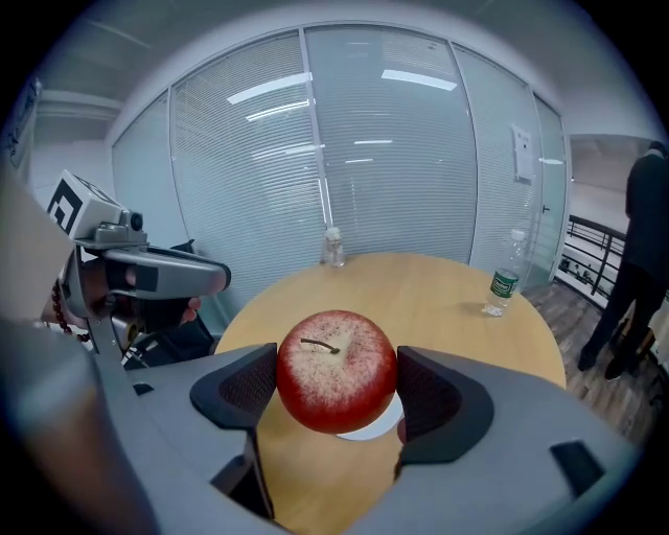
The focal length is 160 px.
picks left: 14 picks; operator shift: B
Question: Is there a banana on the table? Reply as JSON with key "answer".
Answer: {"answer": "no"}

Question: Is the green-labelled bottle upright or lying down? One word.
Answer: Upright

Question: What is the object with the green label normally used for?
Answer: It is normally used for holding drinking water.

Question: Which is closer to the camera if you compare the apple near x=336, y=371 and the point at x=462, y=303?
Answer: The apple near x=336, y=371

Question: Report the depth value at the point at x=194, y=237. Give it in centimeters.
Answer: 90.1 cm

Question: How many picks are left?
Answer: 14 picks

